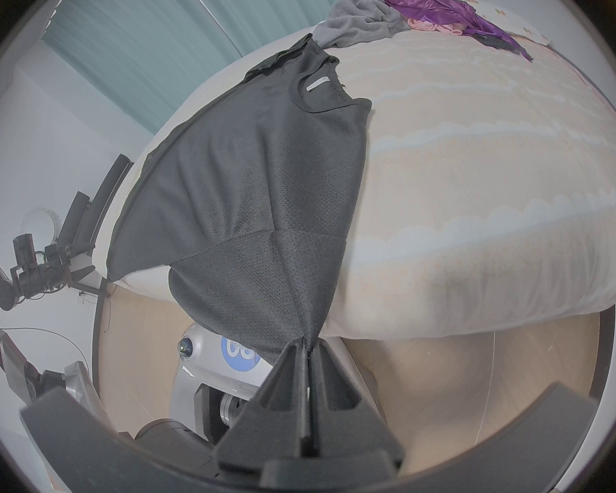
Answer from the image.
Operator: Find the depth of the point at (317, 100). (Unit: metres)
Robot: 0.161
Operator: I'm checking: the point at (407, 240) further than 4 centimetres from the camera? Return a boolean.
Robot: true
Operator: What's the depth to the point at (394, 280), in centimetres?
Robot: 8.9
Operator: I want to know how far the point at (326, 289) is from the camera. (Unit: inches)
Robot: 3.8
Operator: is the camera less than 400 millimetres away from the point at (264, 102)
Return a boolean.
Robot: true
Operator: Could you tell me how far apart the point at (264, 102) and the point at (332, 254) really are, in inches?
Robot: 9.6
